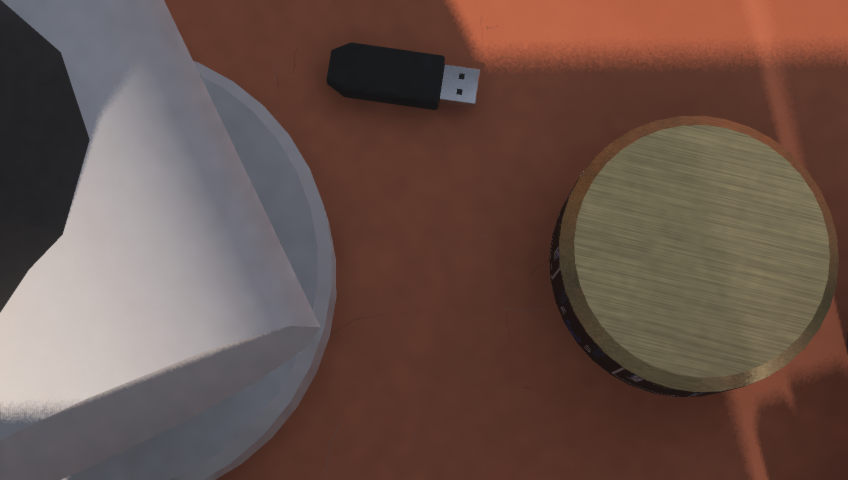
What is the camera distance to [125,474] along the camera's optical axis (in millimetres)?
379

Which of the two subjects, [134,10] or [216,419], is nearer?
[134,10]

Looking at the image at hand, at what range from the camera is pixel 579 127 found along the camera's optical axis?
43.5 centimetres

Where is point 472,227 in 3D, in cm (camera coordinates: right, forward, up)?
(1.6, 42.9, 0.4)

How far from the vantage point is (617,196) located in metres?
0.40

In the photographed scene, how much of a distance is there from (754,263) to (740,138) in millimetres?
39

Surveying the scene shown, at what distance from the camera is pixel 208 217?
25.9 centimetres

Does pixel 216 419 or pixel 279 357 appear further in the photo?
pixel 216 419

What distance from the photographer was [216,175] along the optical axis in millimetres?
267

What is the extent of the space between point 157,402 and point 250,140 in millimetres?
136

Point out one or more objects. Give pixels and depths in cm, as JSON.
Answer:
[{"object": "USB stick", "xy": [400, 77], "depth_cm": 42.7}]

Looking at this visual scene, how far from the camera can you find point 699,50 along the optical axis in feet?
1.44

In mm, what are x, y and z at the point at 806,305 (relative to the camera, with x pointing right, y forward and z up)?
(114, 390, -20)

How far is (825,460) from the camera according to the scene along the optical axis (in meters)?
0.42

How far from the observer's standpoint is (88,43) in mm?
256

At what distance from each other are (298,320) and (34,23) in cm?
7.8

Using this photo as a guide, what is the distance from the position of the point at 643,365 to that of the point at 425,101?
0.11m

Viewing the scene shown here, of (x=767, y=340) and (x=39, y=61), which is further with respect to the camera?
(x=767, y=340)
